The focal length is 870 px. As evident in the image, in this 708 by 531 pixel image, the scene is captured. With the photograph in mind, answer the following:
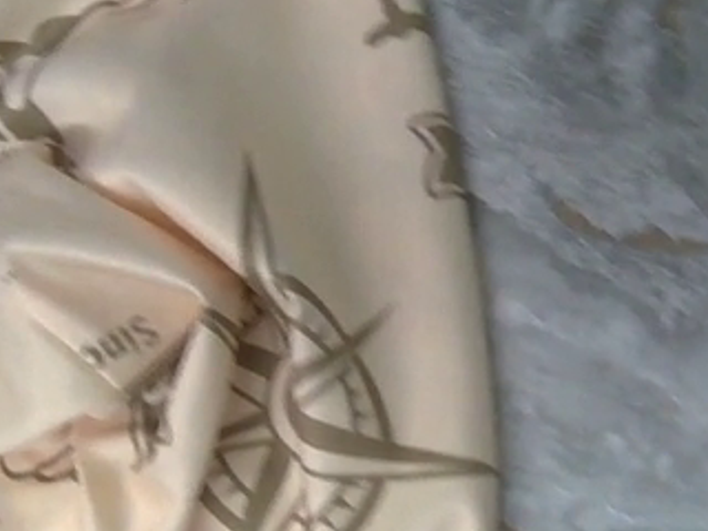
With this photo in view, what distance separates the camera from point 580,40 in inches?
7.47

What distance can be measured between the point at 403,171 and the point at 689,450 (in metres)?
0.091

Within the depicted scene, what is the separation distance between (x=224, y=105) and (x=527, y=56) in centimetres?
7.0

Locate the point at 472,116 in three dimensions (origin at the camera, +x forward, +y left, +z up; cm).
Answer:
(20.2, -2.8, 3.5)

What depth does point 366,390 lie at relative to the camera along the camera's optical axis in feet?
0.635

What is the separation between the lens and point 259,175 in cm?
19.8

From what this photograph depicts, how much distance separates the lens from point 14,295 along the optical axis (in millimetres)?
198

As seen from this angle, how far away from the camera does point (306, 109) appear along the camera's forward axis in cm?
20.9

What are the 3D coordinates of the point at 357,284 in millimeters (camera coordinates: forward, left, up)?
(201, -1, -4)

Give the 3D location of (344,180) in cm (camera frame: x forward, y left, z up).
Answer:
(20.7, 0.2, 2.0)

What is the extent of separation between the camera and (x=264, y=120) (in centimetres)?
20.5

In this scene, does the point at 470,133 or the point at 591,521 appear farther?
the point at 470,133

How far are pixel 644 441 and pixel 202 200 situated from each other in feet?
0.356

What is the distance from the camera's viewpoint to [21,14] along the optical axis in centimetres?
24.3

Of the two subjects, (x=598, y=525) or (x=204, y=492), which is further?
(x=204, y=492)

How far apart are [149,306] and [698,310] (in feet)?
0.392

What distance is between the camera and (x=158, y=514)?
0.195 metres

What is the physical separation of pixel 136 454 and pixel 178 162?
6.6 centimetres

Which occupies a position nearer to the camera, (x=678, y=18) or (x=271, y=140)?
(x=678, y=18)

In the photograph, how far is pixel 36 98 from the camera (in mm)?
231

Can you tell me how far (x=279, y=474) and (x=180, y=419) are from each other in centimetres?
2.7
